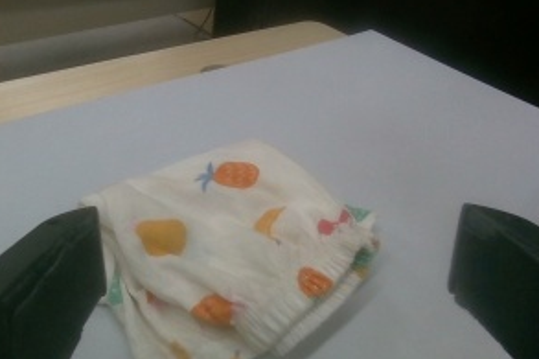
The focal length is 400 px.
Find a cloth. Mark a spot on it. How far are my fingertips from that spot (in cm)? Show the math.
Where the fingertips would meet: pixel (271, 225), depth ≈ 11.4 cm
Cloth: pixel (240, 254), depth ≈ 22.1 cm
Ahead = object depth − fingertip depth = 22.1 − 11.4 = 10.7 cm
Right of the fingertips ≈ -0.8 cm
Down from the fingertips ≈ 2.3 cm
Straight-line distance = √(ahead² + right² + down²) = √(10.7² + (-0.8)² + 2.3²) = 11.0 cm
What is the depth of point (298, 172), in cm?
27.3
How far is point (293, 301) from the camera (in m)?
0.191
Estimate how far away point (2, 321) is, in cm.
5.9
